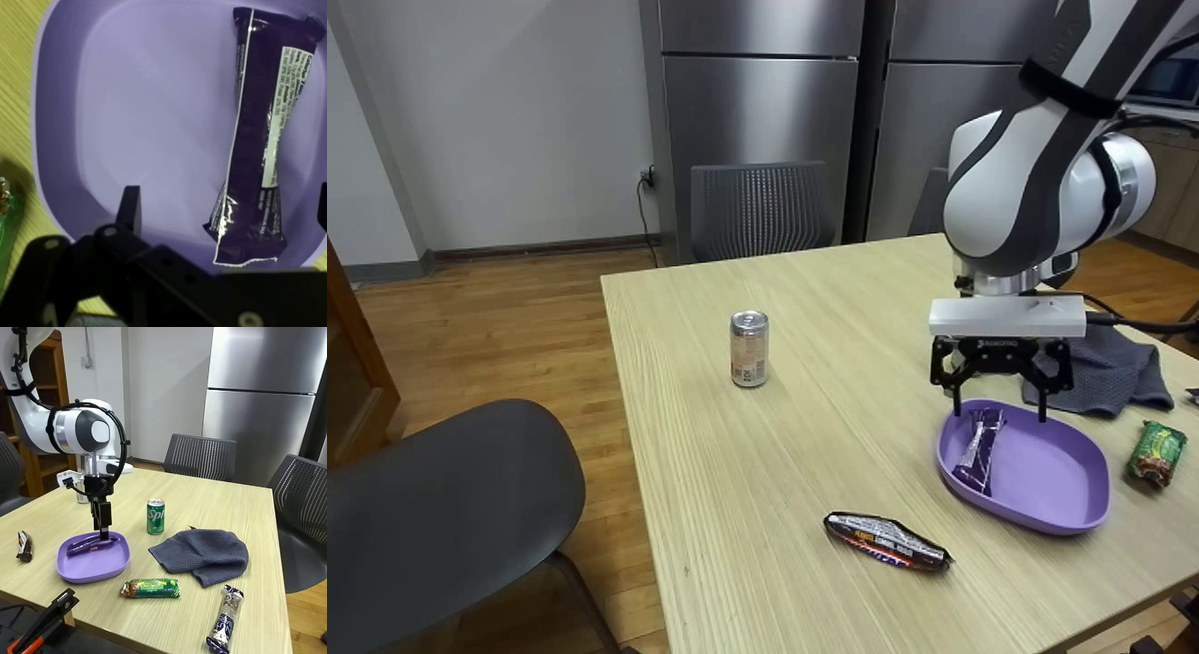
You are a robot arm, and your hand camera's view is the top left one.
| measured depth of the spot at pixel (260, 69) (inches) | 6 |
| the dark purple wrapped bar at (260, 117) range from camera (inches) | 7 |
| the spot at pixel (301, 52) vs the spot at pixel (141, 21) nearer camera | spot at pixel (301, 52) |
| farther object (the purple tray at (147, 113) | the spot at pixel (260, 78)) | purple tray at (147, 113) |
| the spot at pixel (130, 172) camera depth (inches) | 9 |
| lens-to-spot at pixel (191, 107) distance (inches) | 8 |
| 3D distance between the purple tray at (147, 113) and the spot at pixel (174, 146) (inches) | 1 |
| depth reading for the spot at pixel (174, 146) (inches) | 9 |
